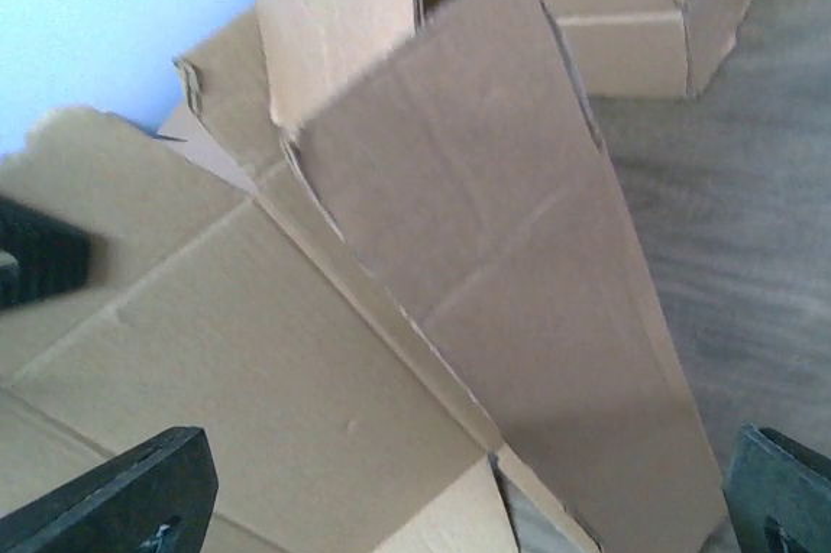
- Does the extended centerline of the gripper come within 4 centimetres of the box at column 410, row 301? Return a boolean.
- True
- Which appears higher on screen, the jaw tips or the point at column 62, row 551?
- The jaw tips
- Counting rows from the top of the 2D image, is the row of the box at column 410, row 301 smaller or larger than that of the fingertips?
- Smaller
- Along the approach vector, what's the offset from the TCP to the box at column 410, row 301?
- 0.024 metres
